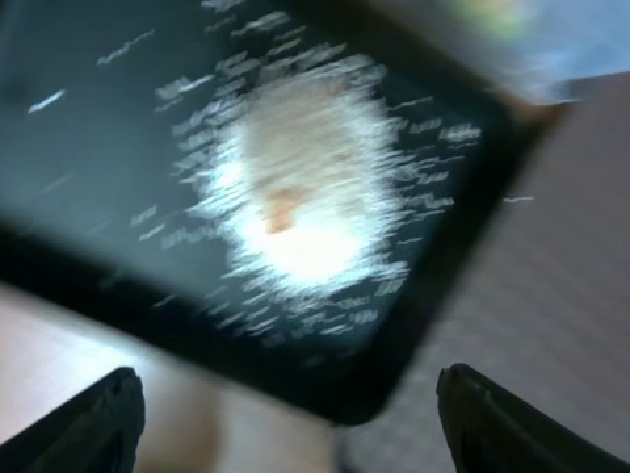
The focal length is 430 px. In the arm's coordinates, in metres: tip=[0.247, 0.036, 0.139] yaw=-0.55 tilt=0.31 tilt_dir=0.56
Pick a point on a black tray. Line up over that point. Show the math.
Black tray: at (46, 210)
Where the gripper would land: (250, 250)
Gap right in the image ≈ -0.105 m
Gap up in the image ≈ 0.022 m
Image right, in the arm's axes = (cos(yaw), sin(yaw)) = (cos(-0.55), sin(-0.55)) = (0.853, -0.523)
Image up, in the arm's axes = (-sin(yaw), cos(yaw)) = (0.523, 0.853)
Move = gap right × image right + gap up × image up = -0.105 × (0.853, -0.523) + 0.022 × (0.523, 0.853) = (-0.078, 0.074) m
Target = tip + move = (0.247, 0.036) + (-0.078, 0.074) = (0.169, 0.110) m
Length of the move = √((-0.078)² + 0.074²) = 0.108 m
Already lined up (within 0.02 m)? 0.108 ≥ 0.02, so no
